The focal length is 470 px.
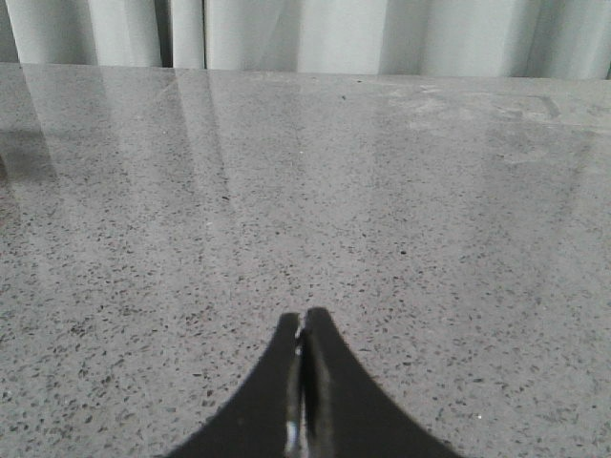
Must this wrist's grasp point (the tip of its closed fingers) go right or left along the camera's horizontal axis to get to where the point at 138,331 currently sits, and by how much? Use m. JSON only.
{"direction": "left", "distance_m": 0.076}

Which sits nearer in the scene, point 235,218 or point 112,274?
point 112,274

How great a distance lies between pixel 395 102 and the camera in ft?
1.697

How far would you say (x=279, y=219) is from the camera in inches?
11.68

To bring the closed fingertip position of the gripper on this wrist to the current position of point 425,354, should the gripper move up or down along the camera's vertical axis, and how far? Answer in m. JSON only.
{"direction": "down", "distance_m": 0.026}

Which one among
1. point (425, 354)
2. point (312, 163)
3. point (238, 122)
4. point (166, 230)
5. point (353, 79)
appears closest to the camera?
point (425, 354)

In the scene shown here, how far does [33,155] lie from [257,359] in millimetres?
288

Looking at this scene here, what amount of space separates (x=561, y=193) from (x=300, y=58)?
39.7cm

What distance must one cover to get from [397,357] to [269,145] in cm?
24.8

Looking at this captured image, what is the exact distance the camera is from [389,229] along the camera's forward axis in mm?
289

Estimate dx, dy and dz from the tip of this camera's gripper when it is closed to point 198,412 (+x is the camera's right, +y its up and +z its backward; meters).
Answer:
(-0.042, -0.040, -0.059)

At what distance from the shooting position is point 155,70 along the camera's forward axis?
618 millimetres

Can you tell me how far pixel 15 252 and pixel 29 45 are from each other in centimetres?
49.5

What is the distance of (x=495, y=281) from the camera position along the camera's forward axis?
0.804ft

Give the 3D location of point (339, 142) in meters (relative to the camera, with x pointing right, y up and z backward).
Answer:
(0.033, 0.066, -0.414)

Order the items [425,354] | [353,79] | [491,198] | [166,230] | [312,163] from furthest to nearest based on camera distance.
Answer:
[353,79], [312,163], [491,198], [166,230], [425,354]

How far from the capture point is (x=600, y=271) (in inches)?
10.03

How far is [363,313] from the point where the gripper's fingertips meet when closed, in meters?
0.110

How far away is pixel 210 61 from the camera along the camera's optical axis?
0.620m

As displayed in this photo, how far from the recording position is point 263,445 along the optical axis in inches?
2.47

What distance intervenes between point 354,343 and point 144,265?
0.395 ft

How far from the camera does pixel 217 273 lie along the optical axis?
24.8 centimetres

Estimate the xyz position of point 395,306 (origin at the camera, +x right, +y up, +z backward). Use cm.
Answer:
(4.5, -4.3, -22.7)

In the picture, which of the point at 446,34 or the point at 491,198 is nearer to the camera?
the point at 491,198

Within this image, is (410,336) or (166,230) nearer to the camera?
(410,336)

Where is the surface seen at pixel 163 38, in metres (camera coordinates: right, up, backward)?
(-0.185, 0.239, -0.632)

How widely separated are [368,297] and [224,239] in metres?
0.092
